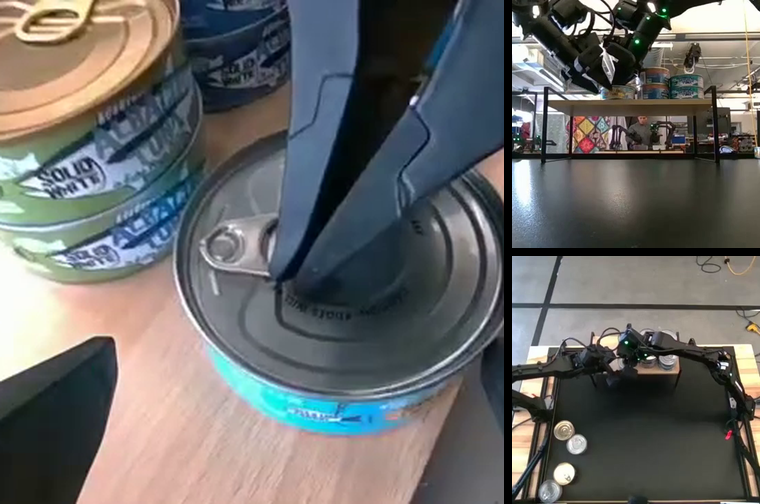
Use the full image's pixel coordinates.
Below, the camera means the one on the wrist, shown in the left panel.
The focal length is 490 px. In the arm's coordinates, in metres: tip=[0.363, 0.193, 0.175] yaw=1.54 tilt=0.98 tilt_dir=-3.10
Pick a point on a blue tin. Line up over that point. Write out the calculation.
Blue tin: at (351, 321)
Where the gripper would land: (302, 359)
Error right in the picture ~ 0.012 m
Error up in the picture ~ 0.009 m
Picture right, in the arm's axes = (cos(yaw), sin(yaw)) = (cos(1.54), sin(1.54)) = (0.031, 1.000)
Picture up, in the arm's axes = (-sin(yaw), cos(yaw)) = (-1.000, 0.031)
Move = error right * picture right + error up * picture up = 0.012 * (0.031, 1.000) + 0.009 * (-1.000, 0.031) = (-0.009, 0.012) m
Target = tip + move = (0.363, 0.193) + (-0.009, 0.012) = (0.354, 0.205) m
Length of the move = sqrt((-0.009)**2 + 0.012**2) = 0.015 m
Lined up before the move (within 0.02 m)? 0.015 < 0.02, so yes
